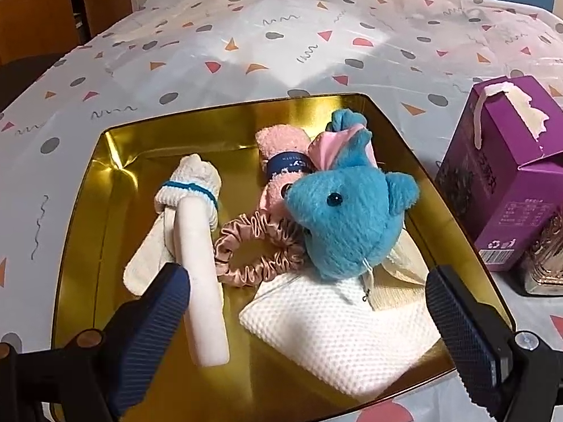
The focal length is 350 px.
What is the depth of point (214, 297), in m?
0.177
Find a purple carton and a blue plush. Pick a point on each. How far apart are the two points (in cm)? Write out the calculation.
Purple carton: pixel (508, 166), depth ≈ 20.2 cm
Blue plush: pixel (350, 216), depth ≈ 20.1 cm
Difference in the image plane ≈ 11.1 cm
Depth difference = 20.2 - 20.1 = 0.1 cm
Straight-line distance = √(difference in the image plane² + depth difference²) = √(11.1² + 0.1²) = 11.1 cm
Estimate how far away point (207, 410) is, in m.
0.179
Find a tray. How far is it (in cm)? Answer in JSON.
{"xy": [128, 158], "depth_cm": 34.3}
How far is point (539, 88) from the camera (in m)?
0.231
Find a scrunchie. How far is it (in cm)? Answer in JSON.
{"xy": [252, 251], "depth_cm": 27.0}
